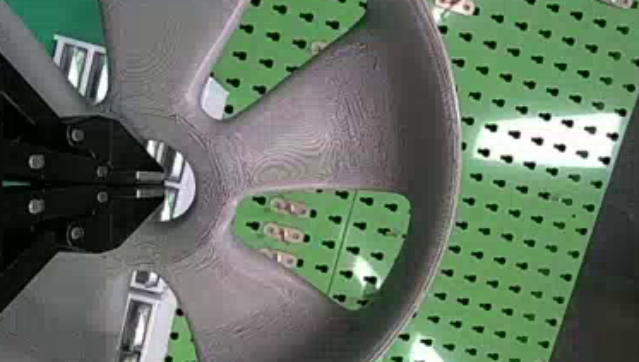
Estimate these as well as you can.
measured depth of point (x=495, y=139): 72.6 centimeters
measured depth of point (x=163, y=338): 64.9 centimeters
measured depth of point (x=340, y=350): 19.2 centimeters
measured depth of point (x=583, y=170): 74.7 centimeters
measured depth of point (x=523, y=299): 76.2 centimeters
measured depth of point (x=576, y=175): 75.2 centimeters
